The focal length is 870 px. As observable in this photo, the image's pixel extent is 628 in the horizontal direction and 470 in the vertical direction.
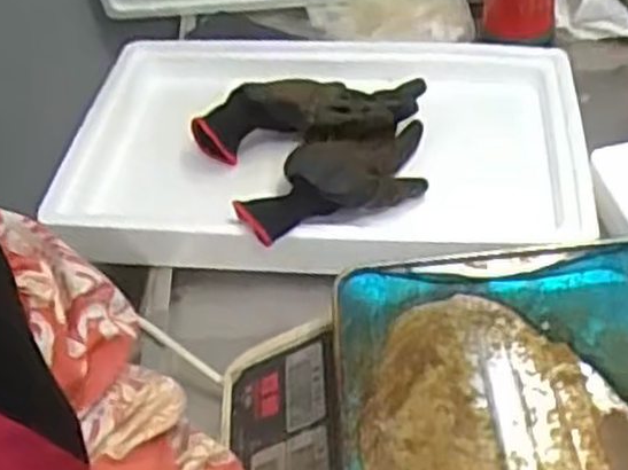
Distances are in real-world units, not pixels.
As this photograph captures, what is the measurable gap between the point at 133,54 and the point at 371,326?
0.465m

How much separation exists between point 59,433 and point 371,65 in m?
0.614

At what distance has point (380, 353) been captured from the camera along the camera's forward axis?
1.800 ft

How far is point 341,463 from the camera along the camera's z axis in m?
0.486

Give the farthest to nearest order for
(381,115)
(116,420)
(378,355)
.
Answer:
1. (381,115)
2. (378,355)
3. (116,420)

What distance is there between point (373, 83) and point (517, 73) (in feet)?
0.458

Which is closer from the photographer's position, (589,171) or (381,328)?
(381,328)

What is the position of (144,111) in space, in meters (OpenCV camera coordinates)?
(-0.177, -0.129, 0.912)

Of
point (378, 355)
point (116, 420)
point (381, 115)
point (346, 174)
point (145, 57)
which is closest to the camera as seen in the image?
point (116, 420)

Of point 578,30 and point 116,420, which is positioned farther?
point 578,30

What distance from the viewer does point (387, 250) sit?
67.5 cm

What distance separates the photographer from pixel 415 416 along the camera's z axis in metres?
0.511

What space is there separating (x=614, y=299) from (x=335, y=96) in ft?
1.102

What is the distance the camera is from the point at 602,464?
1.568 feet

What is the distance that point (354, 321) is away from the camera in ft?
1.859

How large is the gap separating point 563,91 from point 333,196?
10.47 inches

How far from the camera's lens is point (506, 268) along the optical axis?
1.933 ft

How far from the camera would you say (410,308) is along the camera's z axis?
571 mm

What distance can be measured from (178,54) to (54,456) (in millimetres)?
648

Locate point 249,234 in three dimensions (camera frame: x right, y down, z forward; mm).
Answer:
(-51, 0, 690)

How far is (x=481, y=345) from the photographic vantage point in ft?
1.789

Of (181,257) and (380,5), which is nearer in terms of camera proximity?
(181,257)

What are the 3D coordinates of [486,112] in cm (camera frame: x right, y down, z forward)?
(15.6, -11.0, 78.0)
